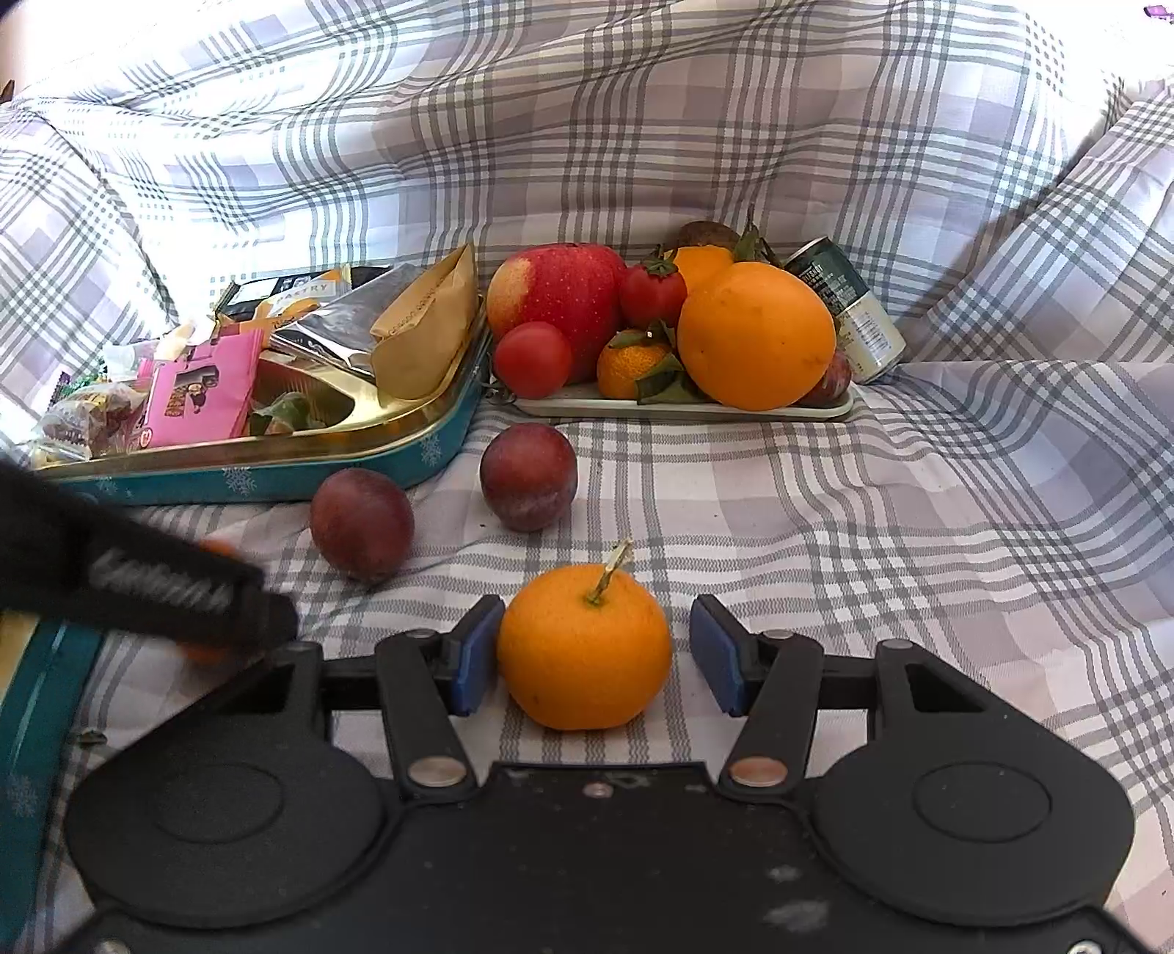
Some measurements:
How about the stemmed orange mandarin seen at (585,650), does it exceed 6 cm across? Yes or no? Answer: no
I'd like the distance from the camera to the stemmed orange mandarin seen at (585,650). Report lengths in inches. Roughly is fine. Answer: Roughly 4 in from the viewpoint.
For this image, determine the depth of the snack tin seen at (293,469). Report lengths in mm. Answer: Approximately 189 mm.
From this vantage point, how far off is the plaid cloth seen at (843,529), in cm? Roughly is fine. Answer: Somewhere near 19 cm.
